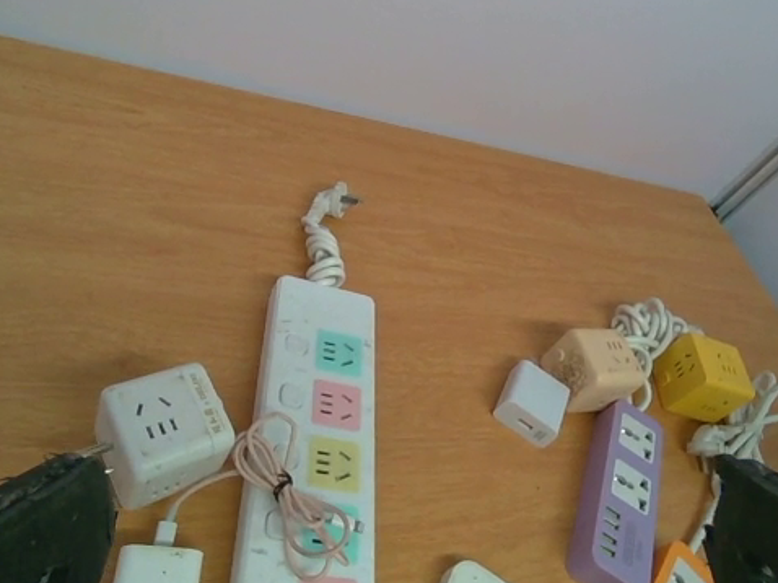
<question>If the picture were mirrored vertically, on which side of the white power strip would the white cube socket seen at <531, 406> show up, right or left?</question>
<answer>right</answer>
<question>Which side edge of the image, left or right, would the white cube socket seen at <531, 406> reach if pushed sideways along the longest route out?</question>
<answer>left</answer>
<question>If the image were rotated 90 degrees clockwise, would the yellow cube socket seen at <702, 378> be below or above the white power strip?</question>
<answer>below</answer>
